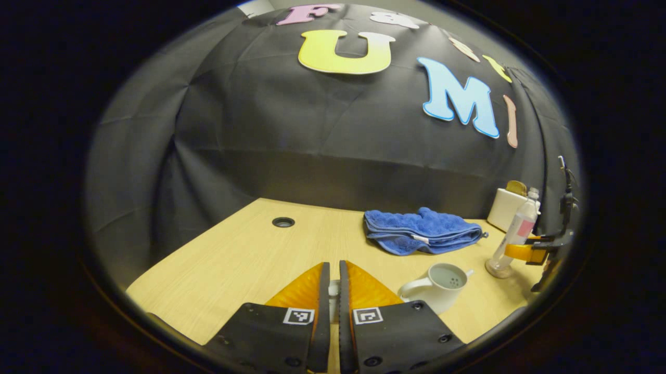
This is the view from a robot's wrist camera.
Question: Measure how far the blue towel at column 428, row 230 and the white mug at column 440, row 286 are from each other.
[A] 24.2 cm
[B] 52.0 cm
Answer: [A]

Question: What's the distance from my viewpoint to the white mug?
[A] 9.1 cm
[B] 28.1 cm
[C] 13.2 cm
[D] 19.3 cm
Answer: [C]

